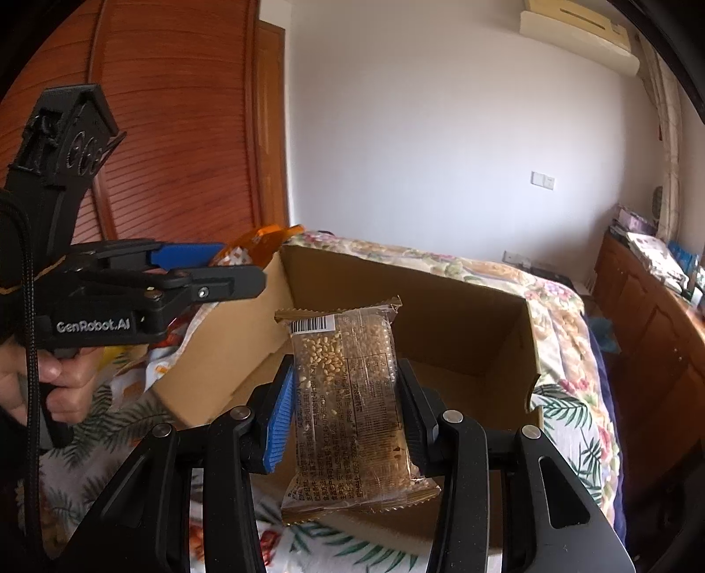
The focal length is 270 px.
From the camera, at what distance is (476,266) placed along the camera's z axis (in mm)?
1100

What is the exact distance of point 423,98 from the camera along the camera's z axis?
1.401 meters

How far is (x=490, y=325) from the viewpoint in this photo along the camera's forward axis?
0.856ft

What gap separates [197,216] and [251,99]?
0.568 m

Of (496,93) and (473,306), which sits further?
(496,93)

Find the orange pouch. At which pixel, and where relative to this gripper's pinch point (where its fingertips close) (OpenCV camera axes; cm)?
(265, 240), offset (-4.8, -6.7, 2.3)

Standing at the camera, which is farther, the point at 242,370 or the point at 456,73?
the point at 456,73

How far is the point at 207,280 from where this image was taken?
0.393ft

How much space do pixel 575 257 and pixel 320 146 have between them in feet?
6.899

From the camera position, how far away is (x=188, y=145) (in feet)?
2.456

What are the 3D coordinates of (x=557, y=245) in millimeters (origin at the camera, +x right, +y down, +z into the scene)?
(1491, -331, 1463)

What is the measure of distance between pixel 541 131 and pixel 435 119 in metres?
0.732

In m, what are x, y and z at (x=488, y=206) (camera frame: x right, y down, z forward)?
(0.974, -0.579, 1.596)

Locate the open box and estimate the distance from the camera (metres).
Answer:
[463, 309], 0.268 metres

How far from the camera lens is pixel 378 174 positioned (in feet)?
6.005

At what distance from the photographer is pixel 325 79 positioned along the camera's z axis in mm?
1569

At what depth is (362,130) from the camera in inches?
66.69

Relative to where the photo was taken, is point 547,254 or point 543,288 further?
point 547,254

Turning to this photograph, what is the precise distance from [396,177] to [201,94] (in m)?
1.411
